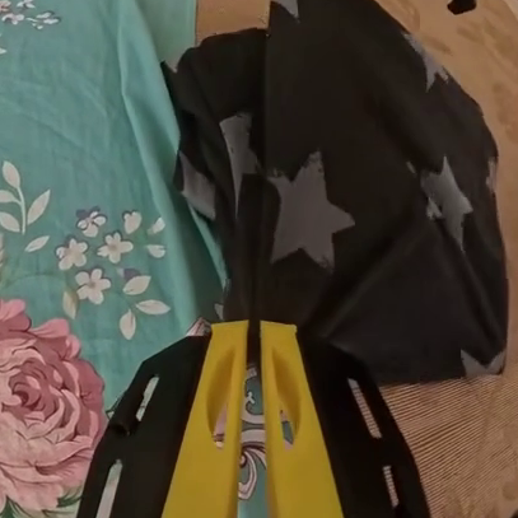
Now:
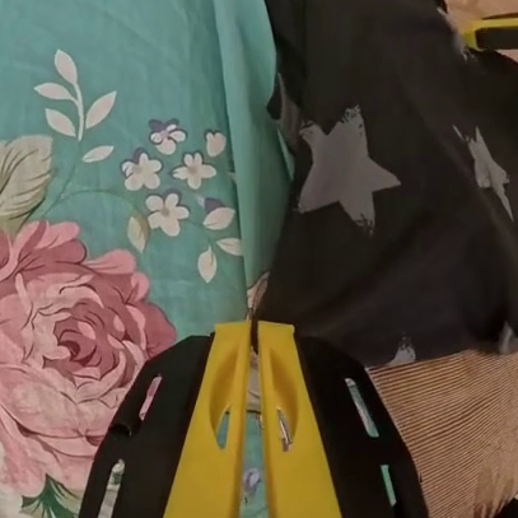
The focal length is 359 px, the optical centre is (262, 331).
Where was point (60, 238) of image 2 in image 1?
[11, 312]
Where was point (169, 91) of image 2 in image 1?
[92, 183]
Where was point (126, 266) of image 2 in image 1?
[62, 331]
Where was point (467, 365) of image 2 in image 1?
[421, 396]
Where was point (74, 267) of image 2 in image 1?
[22, 334]
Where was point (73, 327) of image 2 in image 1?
[23, 380]
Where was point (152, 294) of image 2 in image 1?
[82, 352]
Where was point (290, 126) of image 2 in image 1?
[198, 194]
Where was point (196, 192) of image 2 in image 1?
[116, 266]
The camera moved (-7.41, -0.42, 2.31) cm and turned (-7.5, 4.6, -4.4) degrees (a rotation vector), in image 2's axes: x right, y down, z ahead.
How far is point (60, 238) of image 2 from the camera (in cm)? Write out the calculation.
Match in image 1: (11, 312)
Lens distortion: too large to triangulate
Depth by eye: about 15.5 cm
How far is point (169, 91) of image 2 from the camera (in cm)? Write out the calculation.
Match in image 1: (92, 183)
Lens distortion: too large to triangulate
Depth by eye: about 17.4 cm
